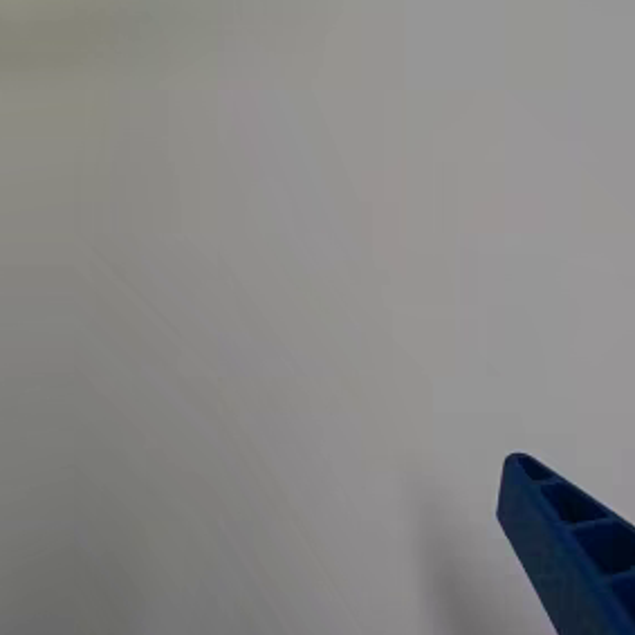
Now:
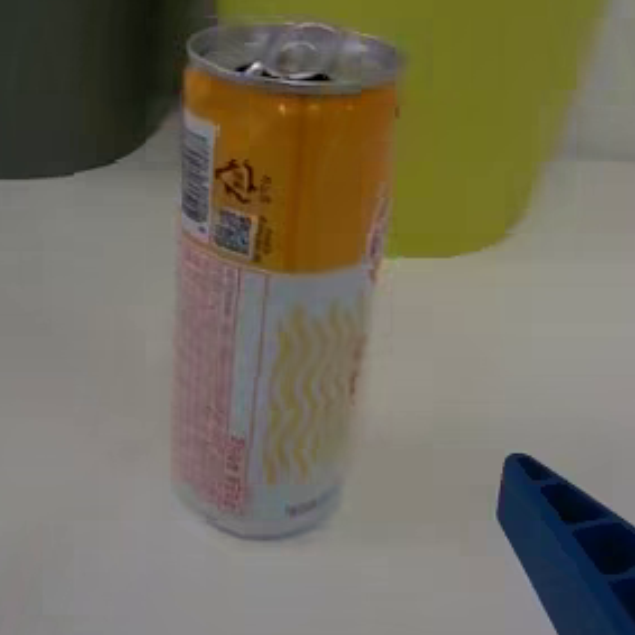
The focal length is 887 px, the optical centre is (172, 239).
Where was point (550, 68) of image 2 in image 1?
out of view
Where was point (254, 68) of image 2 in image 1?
out of view
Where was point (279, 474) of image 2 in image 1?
out of view
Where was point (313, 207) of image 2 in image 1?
out of view
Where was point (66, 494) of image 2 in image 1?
out of view
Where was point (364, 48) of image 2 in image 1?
out of view
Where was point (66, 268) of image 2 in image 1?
out of view
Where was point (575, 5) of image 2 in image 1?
out of view
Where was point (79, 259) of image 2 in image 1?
out of view
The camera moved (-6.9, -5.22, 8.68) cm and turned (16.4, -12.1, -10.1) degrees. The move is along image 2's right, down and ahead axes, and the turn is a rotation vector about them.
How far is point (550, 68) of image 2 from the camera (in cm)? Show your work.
In image 1: out of view, so can't triangulate
Depth by eye ≈ 36.7 cm
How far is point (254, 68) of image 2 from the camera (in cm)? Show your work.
In image 1: out of view, so can't triangulate
Depth by eye ≈ 20.0 cm
